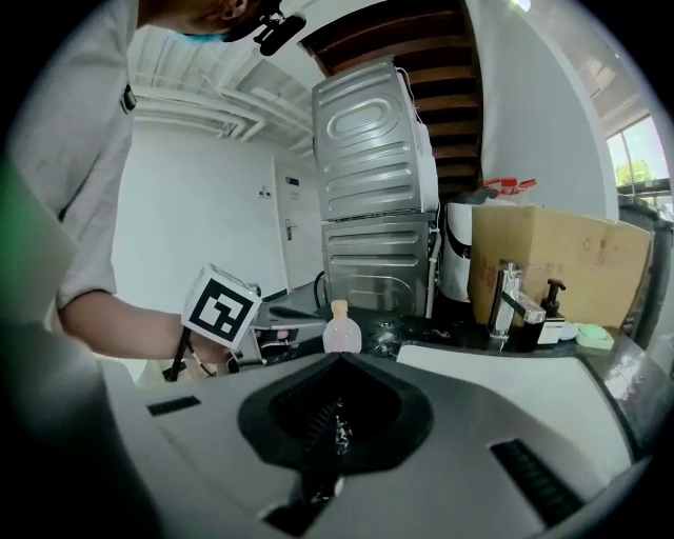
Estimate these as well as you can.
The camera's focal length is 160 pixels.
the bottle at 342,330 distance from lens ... 285 millimeters
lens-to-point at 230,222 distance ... 1623 millimeters
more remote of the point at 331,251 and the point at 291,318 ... the point at 331,251
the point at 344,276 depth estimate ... 788 millimeters
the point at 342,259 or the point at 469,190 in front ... the point at 342,259
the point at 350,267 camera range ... 760 millimeters
